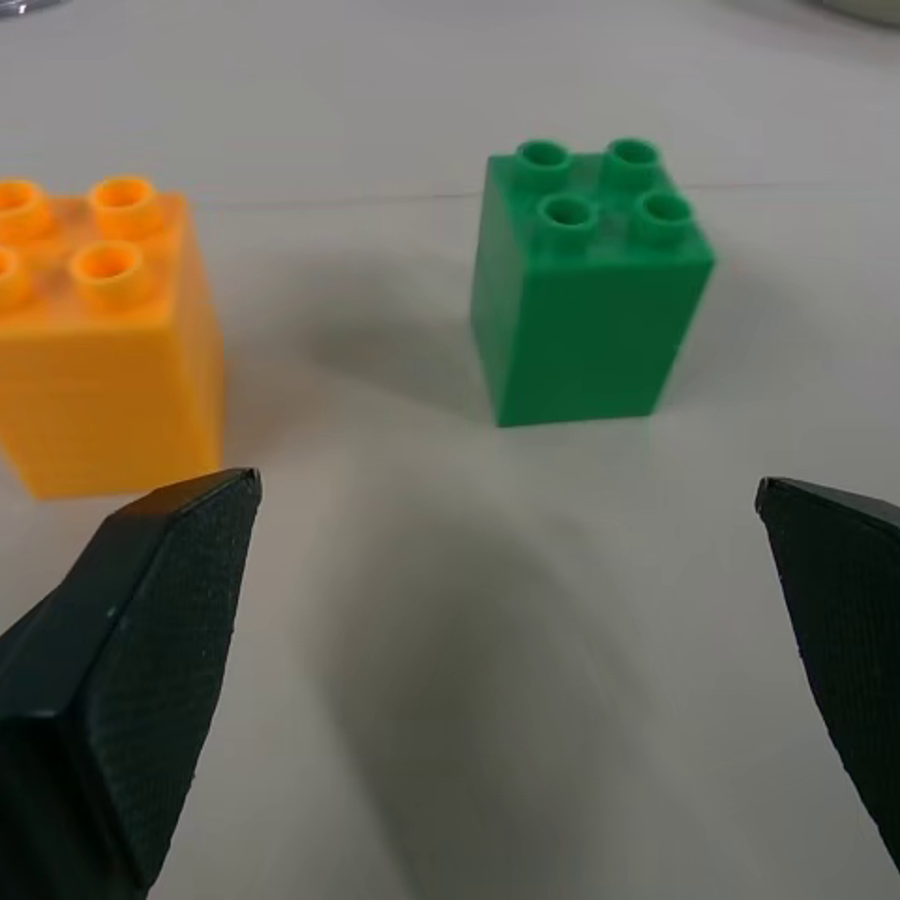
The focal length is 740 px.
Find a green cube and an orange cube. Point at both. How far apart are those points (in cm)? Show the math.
Green cube: pixel (589, 282), depth: about 12.2 cm
Orange cube: pixel (79, 336), depth: about 10.4 cm
Gap across the image: about 7.6 cm
Depth gap = 12.2 - 10.4 = 1.8 cm
Distance = sqrt(gap across the image^2 + depth gap^2) = sqrt(7.6^2 + 1.8^2) = 7.8 cm
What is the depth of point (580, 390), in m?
0.140
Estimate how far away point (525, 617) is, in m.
0.118
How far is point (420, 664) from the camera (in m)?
0.112
